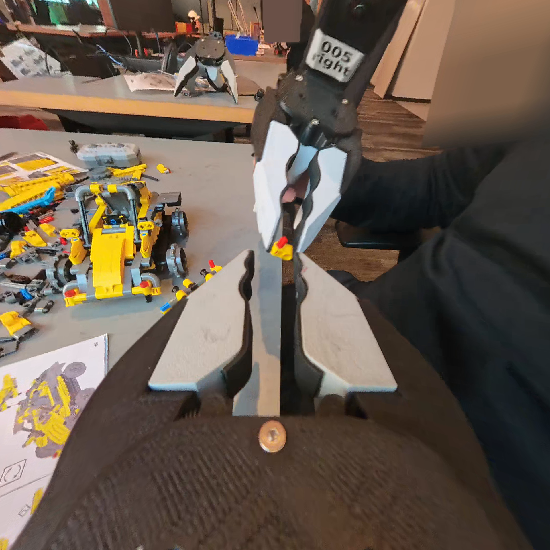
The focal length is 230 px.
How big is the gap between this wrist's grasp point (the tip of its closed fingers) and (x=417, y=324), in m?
0.140

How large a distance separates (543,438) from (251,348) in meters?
0.170

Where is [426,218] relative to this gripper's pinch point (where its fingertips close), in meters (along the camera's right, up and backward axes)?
(0.247, 0.077, -0.224)

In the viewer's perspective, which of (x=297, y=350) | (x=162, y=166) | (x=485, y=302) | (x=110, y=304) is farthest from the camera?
(x=162, y=166)

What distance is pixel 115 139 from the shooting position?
1.944 feet

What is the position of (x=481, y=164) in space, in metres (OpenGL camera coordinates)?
(0.262, 0.140, -0.293)

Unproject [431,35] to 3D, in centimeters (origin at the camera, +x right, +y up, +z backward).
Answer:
(272.4, 416.0, -401.6)

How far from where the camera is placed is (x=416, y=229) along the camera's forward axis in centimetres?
41.2

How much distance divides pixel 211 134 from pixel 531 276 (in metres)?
0.710

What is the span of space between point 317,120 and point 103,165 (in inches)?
18.63

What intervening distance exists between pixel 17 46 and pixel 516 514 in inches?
155.00

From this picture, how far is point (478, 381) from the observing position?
14.8cm

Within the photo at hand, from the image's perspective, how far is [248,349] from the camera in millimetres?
76

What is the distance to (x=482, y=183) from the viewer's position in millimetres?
233

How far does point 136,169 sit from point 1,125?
8.043ft

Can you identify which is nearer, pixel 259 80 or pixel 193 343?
pixel 193 343

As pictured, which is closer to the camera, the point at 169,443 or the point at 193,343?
the point at 169,443

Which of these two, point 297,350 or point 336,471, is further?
point 297,350

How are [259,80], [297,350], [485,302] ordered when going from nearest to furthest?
[297,350] → [485,302] → [259,80]

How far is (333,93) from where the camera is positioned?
0.197 meters

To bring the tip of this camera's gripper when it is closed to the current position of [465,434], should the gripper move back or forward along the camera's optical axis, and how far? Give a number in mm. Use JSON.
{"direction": "back", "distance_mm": 98}

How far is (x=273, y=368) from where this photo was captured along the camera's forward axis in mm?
208

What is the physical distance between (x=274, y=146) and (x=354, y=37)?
3.45 inches

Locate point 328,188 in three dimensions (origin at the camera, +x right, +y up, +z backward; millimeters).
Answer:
(41, 66, -176)

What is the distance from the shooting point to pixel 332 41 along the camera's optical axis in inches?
6.51

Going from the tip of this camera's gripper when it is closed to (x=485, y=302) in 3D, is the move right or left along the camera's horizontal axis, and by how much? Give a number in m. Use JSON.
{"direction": "right", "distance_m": 0.149}

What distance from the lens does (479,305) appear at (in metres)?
0.164
